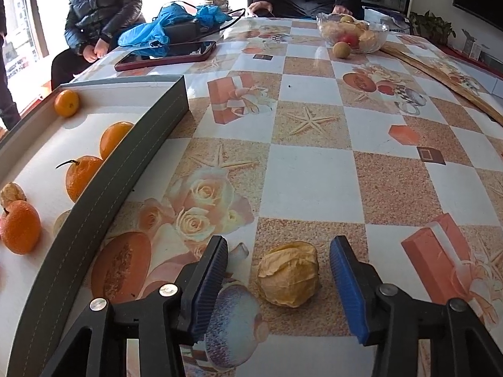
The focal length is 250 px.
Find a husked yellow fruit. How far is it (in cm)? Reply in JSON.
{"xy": [289, 275], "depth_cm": 10.1}
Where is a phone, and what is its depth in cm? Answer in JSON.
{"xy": [165, 54], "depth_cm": 32.2}
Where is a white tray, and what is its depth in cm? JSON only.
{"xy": [82, 114], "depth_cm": 21.9}
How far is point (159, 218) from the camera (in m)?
0.138
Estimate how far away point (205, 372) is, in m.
0.083
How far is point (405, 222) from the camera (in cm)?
14.1
